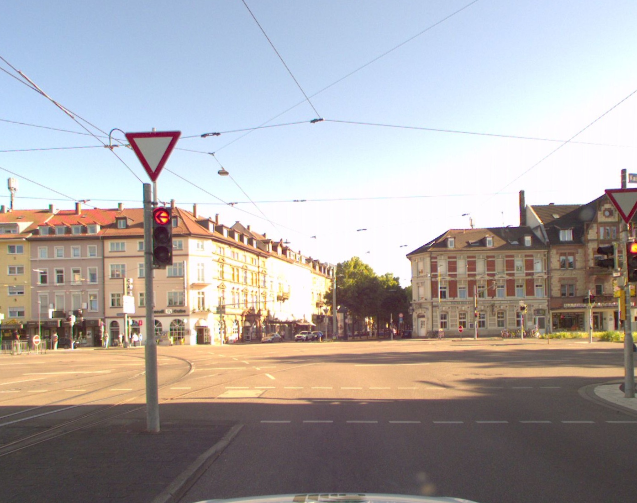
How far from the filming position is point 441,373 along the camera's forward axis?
43.6 feet

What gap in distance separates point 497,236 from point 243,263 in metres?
37.2

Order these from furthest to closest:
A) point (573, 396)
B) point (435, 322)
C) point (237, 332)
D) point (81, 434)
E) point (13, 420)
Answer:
point (237, 332) > point (435, 322) > point (573, 396) > point (13, 420) > point (81, 434)

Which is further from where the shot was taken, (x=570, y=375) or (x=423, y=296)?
(x=423, y=296)

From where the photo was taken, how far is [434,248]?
191 feet

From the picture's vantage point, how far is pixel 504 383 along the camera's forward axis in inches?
431

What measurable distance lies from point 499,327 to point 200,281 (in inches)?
1566

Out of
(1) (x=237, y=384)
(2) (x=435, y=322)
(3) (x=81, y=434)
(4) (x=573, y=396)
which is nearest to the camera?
(3) (x=81, y=434)

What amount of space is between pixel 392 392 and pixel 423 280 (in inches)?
1981

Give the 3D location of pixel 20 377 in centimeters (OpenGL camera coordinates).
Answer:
(-968, -406, -1404)

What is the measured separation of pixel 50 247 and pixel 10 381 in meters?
53.6

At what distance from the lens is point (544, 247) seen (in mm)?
57300

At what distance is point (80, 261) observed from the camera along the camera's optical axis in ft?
194

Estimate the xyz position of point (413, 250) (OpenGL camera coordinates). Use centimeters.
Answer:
(1303, -11, -6067)

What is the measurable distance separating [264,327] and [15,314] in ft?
115

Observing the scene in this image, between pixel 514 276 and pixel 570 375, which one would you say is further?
pixel 514 276

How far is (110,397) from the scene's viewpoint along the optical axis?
9.30 meters

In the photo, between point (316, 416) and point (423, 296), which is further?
point (423, 296)

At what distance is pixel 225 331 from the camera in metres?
62.4

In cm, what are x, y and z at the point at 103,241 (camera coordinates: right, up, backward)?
(-2821, 102, -5963)

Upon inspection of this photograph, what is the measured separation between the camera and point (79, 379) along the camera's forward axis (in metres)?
13.3

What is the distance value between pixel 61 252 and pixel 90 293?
6.54m

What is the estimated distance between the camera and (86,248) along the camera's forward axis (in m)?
59.6
